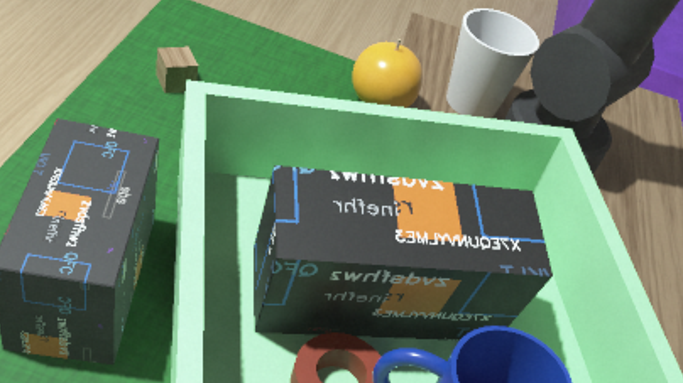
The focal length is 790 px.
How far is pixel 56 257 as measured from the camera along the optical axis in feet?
1.402

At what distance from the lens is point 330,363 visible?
0.496m

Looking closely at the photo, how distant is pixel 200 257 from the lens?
17.63 inches

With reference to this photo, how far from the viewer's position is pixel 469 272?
46.2 centimetres

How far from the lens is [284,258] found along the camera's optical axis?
436 millimetres

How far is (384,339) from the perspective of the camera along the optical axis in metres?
0.524

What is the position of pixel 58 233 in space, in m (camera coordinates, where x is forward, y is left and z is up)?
(0.439, 0.154, -0.024)

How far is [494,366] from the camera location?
0.468 metres

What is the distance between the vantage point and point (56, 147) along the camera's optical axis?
488 millimetres

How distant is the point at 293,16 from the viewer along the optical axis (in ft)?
6.409
